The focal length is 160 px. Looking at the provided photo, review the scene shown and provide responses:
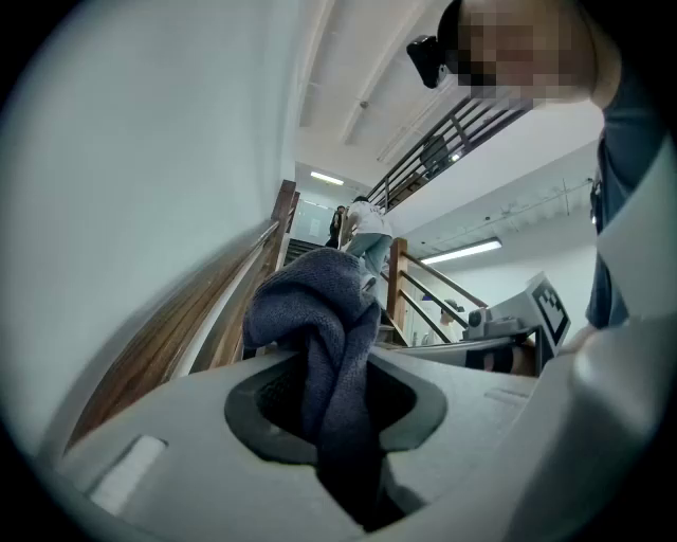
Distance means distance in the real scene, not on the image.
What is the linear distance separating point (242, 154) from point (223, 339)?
58.3 cm

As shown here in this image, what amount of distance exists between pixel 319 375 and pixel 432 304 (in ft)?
10.312

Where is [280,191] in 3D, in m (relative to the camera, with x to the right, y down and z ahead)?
(-0.555, -0.766, 1.415)

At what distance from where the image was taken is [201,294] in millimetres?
243

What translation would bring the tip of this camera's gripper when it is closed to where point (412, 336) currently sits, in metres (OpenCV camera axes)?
(1.421, 1.231, 2.689)

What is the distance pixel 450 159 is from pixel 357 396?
250.7 cm

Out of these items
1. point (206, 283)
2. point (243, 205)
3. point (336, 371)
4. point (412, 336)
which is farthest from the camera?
point (412, 336)

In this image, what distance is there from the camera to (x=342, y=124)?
407.7cm

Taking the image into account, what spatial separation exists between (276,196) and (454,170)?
5.509 feet

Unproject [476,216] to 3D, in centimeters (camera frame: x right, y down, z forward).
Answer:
(143.6, -55.3, 130.7)

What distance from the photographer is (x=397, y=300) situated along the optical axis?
65.62 inches

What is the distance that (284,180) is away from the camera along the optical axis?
56.66 inches

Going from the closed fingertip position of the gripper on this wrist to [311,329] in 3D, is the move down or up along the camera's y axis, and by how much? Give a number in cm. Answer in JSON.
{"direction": "up", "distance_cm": 2.0}

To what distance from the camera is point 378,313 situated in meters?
0.097

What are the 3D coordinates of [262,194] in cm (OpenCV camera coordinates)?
(-45.2, -45.5, 85.9)

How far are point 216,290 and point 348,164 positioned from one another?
496.1cm

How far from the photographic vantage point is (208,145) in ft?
0.770

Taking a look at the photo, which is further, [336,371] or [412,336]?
[412,336]

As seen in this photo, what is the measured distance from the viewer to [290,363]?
0.261 feet

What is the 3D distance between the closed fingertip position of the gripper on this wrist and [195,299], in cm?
28.7

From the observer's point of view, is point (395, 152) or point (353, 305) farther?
point (395, 152)

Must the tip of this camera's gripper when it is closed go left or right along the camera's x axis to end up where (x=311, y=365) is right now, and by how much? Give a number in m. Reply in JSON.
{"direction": "left", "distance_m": 0.023}

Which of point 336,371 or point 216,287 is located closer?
point 336,371

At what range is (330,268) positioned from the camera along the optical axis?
0.298 ft

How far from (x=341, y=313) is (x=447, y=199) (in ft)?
5.439

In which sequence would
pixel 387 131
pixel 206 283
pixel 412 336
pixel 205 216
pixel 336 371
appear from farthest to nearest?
pixel 387 131 → pixel 412 336 → pixel 205 216 → pixel 206 283 → pixel 336 371

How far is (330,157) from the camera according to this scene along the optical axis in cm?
398.9
